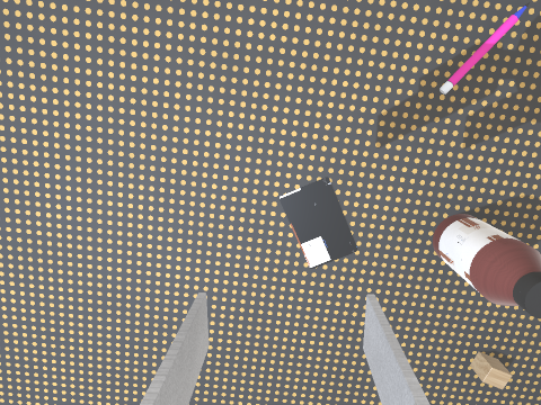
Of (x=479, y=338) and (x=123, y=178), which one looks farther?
(x=479, y=338)

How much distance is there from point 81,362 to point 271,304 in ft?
0.749

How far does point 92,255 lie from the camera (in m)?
0.367

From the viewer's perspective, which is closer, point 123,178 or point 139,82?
point 139,82

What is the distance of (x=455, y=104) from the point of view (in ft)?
1.034

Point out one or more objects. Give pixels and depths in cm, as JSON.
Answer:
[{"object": "bottle", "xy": [499, 266], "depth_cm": 25.2}, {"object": "pen", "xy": [481, 51], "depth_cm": 29.6}, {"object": "card", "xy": [318, 223], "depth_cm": 34.8}, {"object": "block", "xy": [490, 370], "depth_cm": 35.3}]

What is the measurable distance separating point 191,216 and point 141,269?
0.081 metres

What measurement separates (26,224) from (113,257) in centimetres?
9.1

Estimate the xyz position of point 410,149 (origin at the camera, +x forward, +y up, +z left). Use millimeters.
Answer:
(327, 52, -137)

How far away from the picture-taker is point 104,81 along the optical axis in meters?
0.324

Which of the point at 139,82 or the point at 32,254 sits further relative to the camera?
the point at 32,254

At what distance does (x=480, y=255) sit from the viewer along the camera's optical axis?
267mm

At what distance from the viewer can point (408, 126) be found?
32.2cm

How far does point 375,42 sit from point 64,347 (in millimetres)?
457

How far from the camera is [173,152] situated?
1.107ft

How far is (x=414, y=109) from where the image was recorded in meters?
0.318

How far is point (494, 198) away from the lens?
335mm

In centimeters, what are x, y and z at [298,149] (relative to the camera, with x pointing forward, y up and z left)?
(33.1, 5.2, -2.7)
